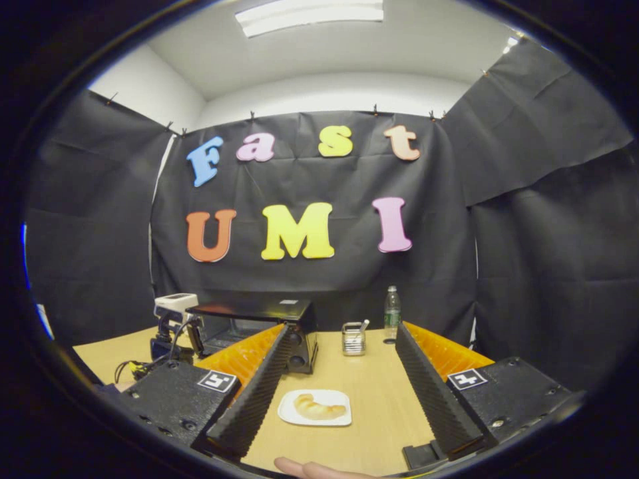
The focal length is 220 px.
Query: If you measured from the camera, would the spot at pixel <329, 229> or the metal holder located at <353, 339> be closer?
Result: metal holder located at <353, 339>
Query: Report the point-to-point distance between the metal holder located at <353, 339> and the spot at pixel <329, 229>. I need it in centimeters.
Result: 60.7
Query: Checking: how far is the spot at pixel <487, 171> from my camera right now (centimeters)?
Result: 71.0
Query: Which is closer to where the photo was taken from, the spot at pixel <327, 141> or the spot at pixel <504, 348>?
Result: spot at pixel <504, 348>
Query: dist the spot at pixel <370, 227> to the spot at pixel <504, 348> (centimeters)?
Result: 93.2
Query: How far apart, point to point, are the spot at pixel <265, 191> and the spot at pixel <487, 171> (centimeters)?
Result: 114.1
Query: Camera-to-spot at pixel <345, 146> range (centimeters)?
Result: 113.3
